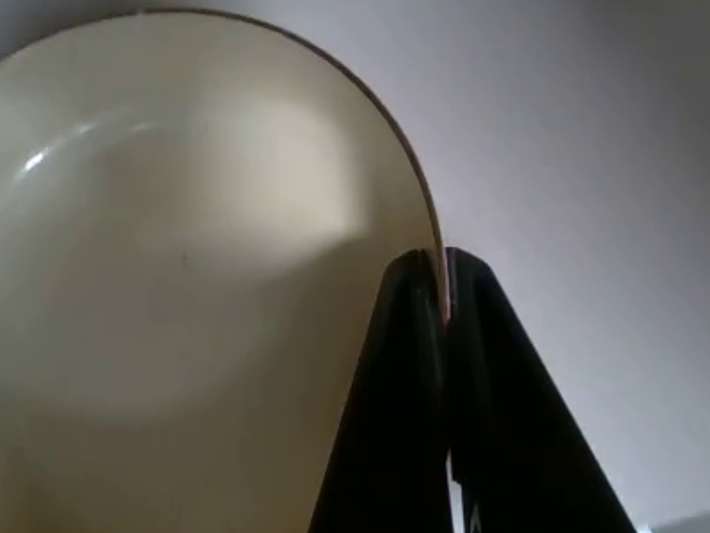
The z-distance from the camera to the point at (645, 381) is 14.9 cm.
From the lens, the point at (675, 427) is about 14.9 cm away.
The vector from the point at (645, 381) to the point at (654, 398) has a length of 0.5 cm.
The depth of the point at (680, 249) is 15.2 cm.
Looking through the camera, the point at (654, 398) is about 14.9 cm away.
The 3D distance between the point at (675, 427) and the point at (703, 384) comes to 1.4 cm.
